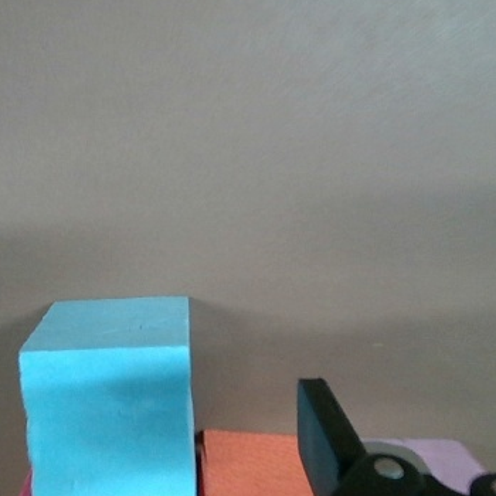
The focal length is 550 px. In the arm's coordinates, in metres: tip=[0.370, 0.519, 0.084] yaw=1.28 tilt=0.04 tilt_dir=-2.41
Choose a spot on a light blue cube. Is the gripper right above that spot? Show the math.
Light blue cube: pixel (104, 362)
Where the gripper would land: (144, 357)
Offset right in the image ≈ -0.014 m
Offset up in the image ≈ -0.001 m
Image right, in the arm's axes = (cos(yaw), sin(yaw)) = (cos(1.28), sin(1.28)) = (0.287, 0.958)
Image up, in the arm's axes = (-sin(yaw), cos(yaw)) = (-0.958, 0.287)
Move = offset right × image right + offset up × image up = -0.014 × (0.287, 0.958) + (-0.001) × (-0.958, 0.287) = (-0.003, -0.014) m
Target = tip + move = (0.370, 0.519) + (-0.003, -0.014) = (0.367, 0.505) m
Distance to move = √((-0.003)² + (-0.014)²) = 0.014 m
Lined up (within 0.02 m)? 0.014 < 0.02, so yes
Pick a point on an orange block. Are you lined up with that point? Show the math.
Orange block: pixel (254, 479)
Where the gripper would land: (144, 357)
Offset right in the image ≈ 0.042 m
Offset up in the image ≈ -0.069 m
Image right, in the arm's axes = (cos(yaw), sin(yaw)) = (cos(1.28), sin(1.28)) = (0.287, 0.958)
Image up, in the arm's axes = (-sin(yaw), cos(yaw)) = (-0.958, 0.287)
Move = offset right × image right + offset up × image up = 0.042 × (0.287, 0.958) + (-0.069) × (-0.958, 0.287) = (0.078, 0.020) m
Target = tip + move = (0.370, 0.519) + (0.078, 0.020) = (0.448, 0.539) m
Distance to move = √(0.078² + 0.020²) = 0.081 m
Lined up (within 0.02 m)? 0.081 ≥ 0.02, so no
